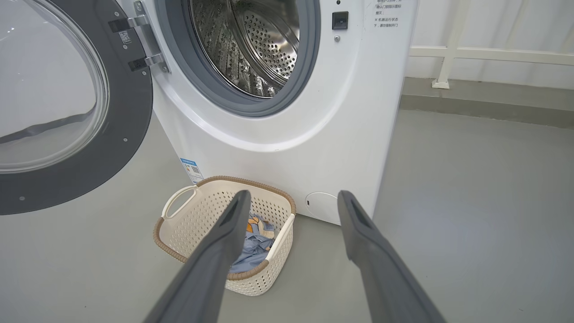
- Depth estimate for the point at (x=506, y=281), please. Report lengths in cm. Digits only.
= 40.8
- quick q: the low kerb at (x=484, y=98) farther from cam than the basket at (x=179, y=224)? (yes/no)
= Yes.
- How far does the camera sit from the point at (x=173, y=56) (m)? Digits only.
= 0.440
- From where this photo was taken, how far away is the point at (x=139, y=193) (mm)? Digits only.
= 751
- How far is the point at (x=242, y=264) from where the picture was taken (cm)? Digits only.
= 43.2
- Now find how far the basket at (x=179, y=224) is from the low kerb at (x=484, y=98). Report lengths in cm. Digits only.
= 117.3
